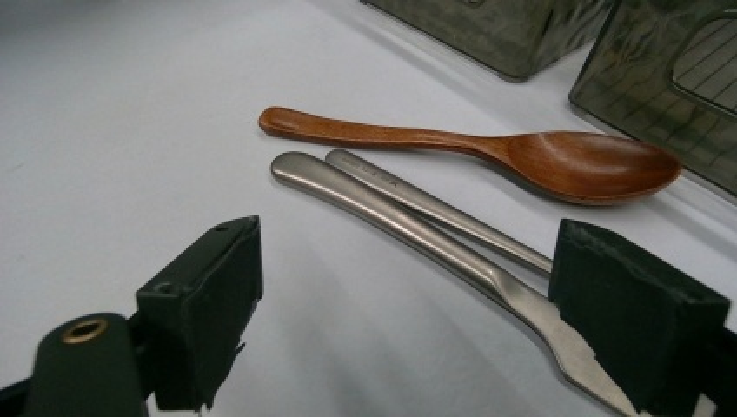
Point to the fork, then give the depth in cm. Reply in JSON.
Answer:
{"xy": [416, 228], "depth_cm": 14.7}

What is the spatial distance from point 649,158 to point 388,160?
107 mm

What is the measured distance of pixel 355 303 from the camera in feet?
0.44

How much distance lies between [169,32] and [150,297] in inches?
10.05

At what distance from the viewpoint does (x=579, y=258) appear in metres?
0.08

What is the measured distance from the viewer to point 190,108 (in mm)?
202

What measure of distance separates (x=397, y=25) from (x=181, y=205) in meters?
0.18

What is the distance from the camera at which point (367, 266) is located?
142mm

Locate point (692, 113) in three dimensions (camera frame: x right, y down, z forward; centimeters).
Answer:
(13.5, -4.0, 15.5)

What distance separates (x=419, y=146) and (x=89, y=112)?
17.7 centimetres

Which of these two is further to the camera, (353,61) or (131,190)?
(353,61)

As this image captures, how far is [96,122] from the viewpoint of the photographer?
7.69 inches

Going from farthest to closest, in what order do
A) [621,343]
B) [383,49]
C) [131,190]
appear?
[383,49], [131,190], [621,343]

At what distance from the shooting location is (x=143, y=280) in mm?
139

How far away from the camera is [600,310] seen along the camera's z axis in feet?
0.24

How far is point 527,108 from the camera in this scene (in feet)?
0.65

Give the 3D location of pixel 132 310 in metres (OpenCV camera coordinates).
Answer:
(-0.082, 0.035, 0.130)

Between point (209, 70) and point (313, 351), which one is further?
point (209, 70)
